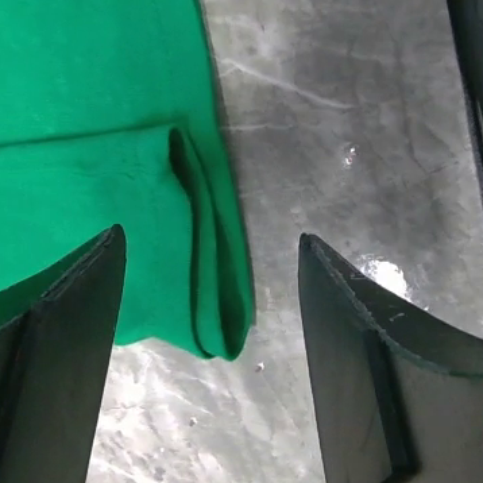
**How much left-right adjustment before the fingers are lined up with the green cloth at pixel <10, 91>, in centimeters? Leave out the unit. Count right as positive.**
-8.0

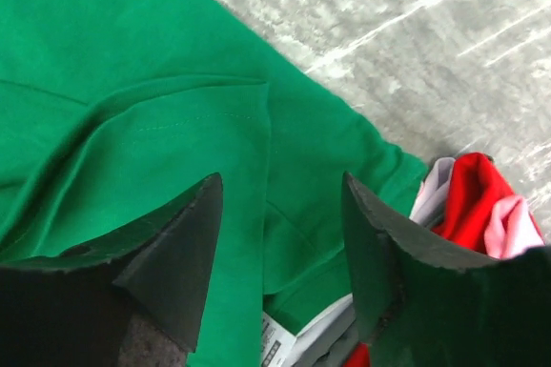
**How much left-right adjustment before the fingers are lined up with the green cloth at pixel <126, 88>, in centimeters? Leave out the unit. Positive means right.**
-6.5

